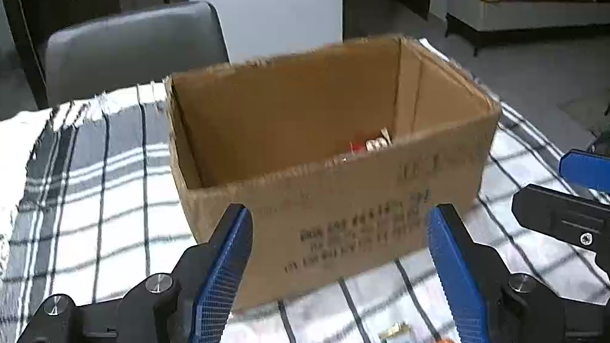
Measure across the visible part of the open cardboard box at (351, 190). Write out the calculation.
Actual size ~ 20.2 cm
Edge pixels: (309, 49), (374, 267)
Apparent size = sqrt((374 - 309)**2 + (267 - 49)**2) = 227 px
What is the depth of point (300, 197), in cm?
21.8
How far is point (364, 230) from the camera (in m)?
0.268
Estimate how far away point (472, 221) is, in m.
0.360
